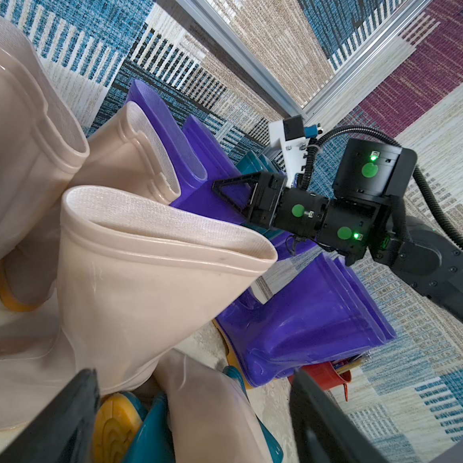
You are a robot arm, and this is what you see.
Input: Tell me which way, left or right, the TCP should go for the beige boot at <156, 266>.
Output: Confirmed: left.
Input: How far should the end effector advance along its axis to be level with the beige boot at <156, 266>, in cm?
Output: Something like 8 centimetres.
